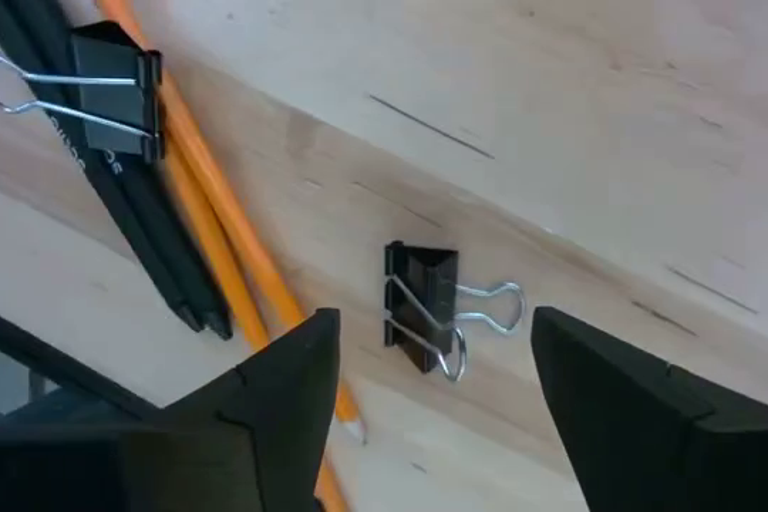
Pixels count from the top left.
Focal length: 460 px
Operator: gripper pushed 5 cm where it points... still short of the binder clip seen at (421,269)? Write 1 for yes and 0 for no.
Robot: 0
